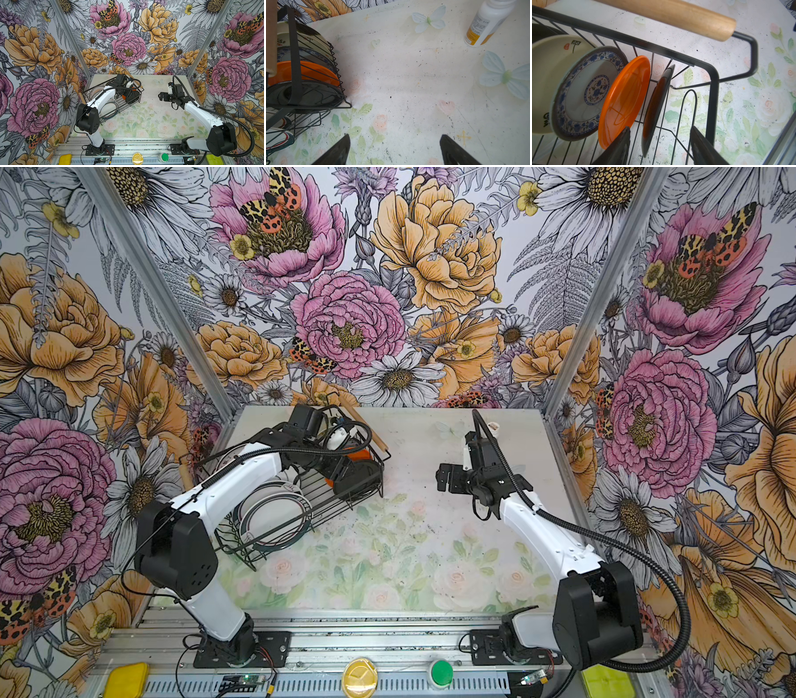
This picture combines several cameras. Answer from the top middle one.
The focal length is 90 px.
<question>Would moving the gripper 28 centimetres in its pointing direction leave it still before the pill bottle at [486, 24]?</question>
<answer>no</answer>
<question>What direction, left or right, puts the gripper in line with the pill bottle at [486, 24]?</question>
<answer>The side of the gripper that the pill bottle at [486, 24] is on is the right.</answer>
